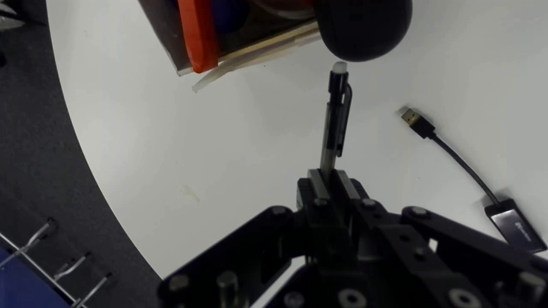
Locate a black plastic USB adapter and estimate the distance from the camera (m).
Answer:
(516, 226), 0.292 m

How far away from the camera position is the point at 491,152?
28.1 cm

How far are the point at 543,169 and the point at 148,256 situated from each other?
0.640m

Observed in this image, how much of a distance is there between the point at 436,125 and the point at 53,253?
3399mm

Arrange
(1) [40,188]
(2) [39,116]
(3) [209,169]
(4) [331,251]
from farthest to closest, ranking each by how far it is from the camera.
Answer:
(1) [40,188] > (2) [39,116] > (3) [209,169] > (4) [331,251]

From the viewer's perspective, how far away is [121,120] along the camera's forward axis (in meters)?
0.438

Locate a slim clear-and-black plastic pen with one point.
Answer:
[331, 128]

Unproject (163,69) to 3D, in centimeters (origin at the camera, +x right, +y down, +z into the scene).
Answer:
(-13.3, -10.6, 36.7)

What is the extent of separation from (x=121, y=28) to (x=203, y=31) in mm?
222

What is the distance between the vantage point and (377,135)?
312mm

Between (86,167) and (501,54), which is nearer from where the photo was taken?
(501,54)

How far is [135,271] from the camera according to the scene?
7.678 feet

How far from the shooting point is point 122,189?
52.6 cm

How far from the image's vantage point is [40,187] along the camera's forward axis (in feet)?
7.257

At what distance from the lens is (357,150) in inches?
12.93

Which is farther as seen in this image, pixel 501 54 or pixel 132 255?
pixel 132 255

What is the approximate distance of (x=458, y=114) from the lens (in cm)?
27.5

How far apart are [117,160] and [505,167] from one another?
524 mm

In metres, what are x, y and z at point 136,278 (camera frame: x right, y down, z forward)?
(-1.086, 1.018, 2.390)
